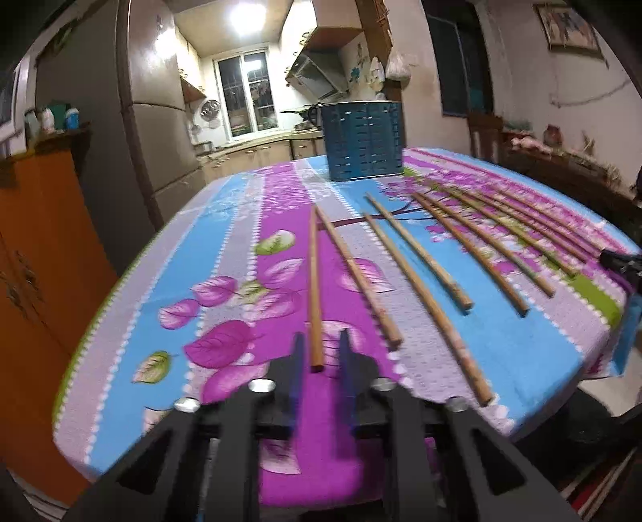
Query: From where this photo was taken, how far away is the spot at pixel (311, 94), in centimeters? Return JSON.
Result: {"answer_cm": 258.4}
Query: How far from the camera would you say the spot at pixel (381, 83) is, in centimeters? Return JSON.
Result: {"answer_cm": 125.0}
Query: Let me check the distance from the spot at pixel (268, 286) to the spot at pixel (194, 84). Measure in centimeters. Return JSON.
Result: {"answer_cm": 298.7}
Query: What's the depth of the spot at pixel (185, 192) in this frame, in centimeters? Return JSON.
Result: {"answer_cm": 92.4}
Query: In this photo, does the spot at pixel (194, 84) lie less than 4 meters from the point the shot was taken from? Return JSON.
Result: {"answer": true}
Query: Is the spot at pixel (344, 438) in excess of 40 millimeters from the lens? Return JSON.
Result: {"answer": true}
